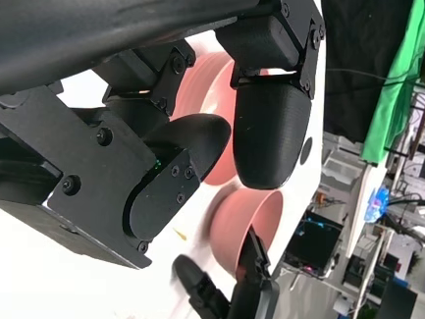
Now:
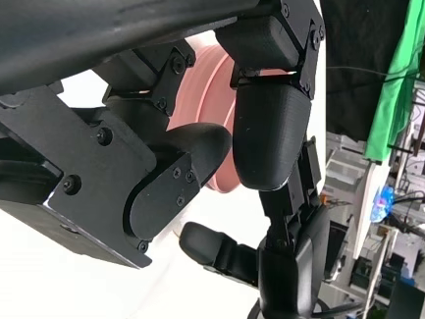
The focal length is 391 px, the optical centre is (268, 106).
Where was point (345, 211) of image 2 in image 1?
[342, 210]
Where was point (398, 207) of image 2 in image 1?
[394, 208]
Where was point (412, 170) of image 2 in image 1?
[411, 172]
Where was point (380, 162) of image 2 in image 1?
[376, 164]
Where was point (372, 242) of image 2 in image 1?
[367, 242]
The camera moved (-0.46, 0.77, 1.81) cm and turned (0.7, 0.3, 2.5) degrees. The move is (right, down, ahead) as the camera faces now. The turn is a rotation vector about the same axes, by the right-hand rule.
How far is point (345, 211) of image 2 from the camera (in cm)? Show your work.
In image 1: (342, 210)
Lens distortion: small
Corrected for the turn = (342, 210) rotated by (-0.7, -0.3, -2.5) degrees = (345, 212)
Shift in y = 212 - 211 = 1 px, too small to triangulate
Estimated depth ~ 339.7 cm
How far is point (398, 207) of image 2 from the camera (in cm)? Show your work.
In image 1: (394, 208)
Lens distortion: small
Corrected for the turn = (394, 208) rotated by (-0.7, -0.3, -2.5) degrees = (397, 207)
Shift in x = 397 - 398 = -1 px, too small to triangulate
Estimated depth ~ 274.4 cm
